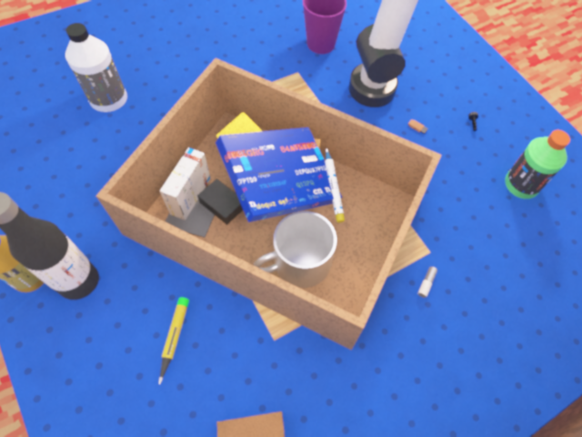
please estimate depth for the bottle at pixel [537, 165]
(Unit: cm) Roughly 73.7 cm from the viewpoint.
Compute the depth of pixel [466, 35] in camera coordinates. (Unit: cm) Pixel [466, 35] sits about 100.8 cm away.
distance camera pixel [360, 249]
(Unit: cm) It's 76.1 cm away.
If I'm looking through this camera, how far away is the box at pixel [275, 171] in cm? I'd say 67.8 cm.
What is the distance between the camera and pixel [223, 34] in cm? 99.0 cm from the camera.
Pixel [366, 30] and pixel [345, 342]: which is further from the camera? That would be pixel [366, 30].
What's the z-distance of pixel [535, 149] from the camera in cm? Roughly 73.8 cm from the viewpoint.
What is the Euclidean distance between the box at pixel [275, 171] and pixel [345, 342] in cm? Around 26.3 cm, point to point.
